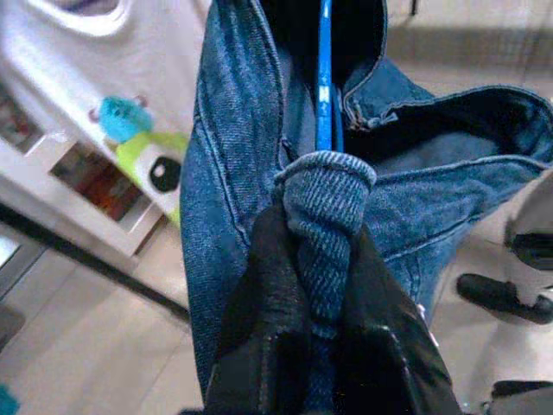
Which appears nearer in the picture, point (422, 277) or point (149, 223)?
point (422, 277)

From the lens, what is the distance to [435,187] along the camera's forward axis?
4.75 inches

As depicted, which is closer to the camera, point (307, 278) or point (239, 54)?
point (307, 278)

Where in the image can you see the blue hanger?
[324,78]

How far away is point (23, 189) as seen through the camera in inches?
31.12

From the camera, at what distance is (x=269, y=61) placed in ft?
0.40

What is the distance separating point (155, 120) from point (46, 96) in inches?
6.30

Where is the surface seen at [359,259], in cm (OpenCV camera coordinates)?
(1.6, 1.0, 6.7)

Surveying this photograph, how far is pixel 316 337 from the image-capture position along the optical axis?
6.4 centimetres

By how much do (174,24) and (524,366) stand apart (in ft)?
3.02

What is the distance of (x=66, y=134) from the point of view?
1.791ft

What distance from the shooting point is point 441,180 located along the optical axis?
0.12m

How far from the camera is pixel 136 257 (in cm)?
115.9

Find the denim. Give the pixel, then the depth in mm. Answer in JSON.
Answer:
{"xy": [324, 260], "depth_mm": 65}

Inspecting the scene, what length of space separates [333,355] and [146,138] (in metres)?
0.64

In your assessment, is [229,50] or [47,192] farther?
[47,192]

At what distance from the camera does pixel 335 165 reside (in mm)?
70

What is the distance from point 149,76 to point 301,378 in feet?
1.88

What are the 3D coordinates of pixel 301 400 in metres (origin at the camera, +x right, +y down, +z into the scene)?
(0.004, 0.034, 0.061)
